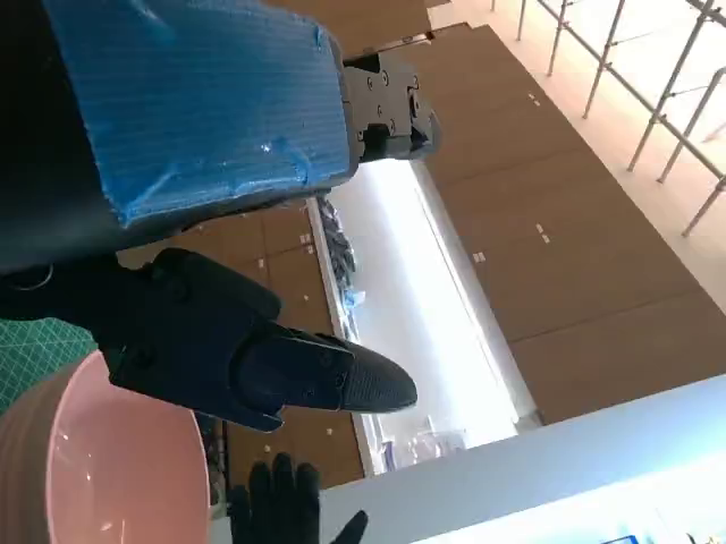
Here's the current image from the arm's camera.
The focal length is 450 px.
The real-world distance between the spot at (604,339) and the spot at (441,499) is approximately 1.2 meters.
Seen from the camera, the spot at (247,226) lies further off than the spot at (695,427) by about 1.7 meters.
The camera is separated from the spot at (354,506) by 1.0 meters.
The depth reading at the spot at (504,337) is 2.0 meters.
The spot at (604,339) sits 1.9 meters from the camera.
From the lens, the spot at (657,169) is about 2.7 meters away.
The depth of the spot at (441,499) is 1.0 meters.
